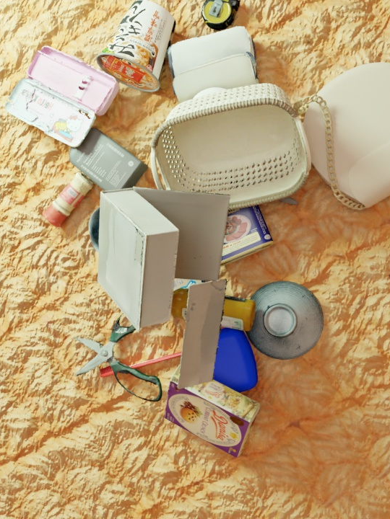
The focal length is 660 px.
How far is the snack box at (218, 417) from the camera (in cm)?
110.3
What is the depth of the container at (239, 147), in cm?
108.0
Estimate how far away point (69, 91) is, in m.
1.217
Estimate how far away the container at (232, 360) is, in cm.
113.0
